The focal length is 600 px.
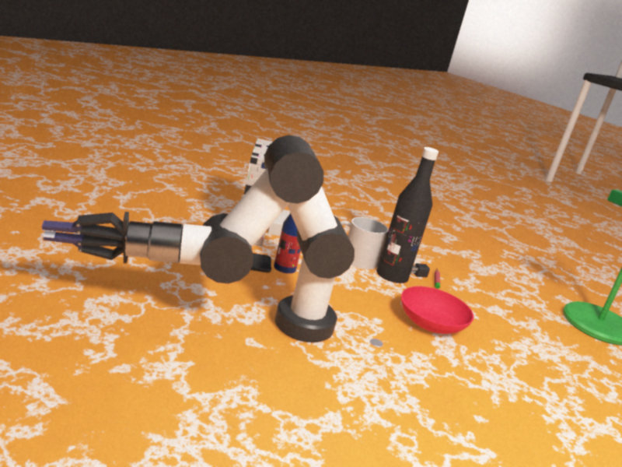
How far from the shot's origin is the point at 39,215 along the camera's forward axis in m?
1.25

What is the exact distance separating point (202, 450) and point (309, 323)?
0.32m

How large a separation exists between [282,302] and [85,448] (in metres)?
0.44

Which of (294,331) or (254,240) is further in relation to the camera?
(294,331)

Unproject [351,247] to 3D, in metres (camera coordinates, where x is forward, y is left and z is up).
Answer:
(0.980, -0.066, -0.022)

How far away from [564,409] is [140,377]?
0.71 m

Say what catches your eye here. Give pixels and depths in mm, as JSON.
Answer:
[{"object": "bottle", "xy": [288, 247], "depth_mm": 1234}, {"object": "mug", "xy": [366, 241], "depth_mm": 1335}, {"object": "bowl", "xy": [436, 310], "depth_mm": 1239}]

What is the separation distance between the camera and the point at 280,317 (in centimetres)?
104.7

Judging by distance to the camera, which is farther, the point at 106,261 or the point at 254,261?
the point at 254,261

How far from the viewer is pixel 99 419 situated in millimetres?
773

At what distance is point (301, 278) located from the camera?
1.03 meters

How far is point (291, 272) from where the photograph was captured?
1.26m

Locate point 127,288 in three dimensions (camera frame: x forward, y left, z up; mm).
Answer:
(1071, 328, -98)

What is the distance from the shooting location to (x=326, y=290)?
3.378 feet

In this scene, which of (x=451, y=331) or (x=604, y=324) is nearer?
(x=451, y=331)

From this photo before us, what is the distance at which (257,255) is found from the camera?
4.218 ft

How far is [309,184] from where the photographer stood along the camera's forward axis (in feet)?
3.02

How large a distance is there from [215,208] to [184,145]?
19.44 inches
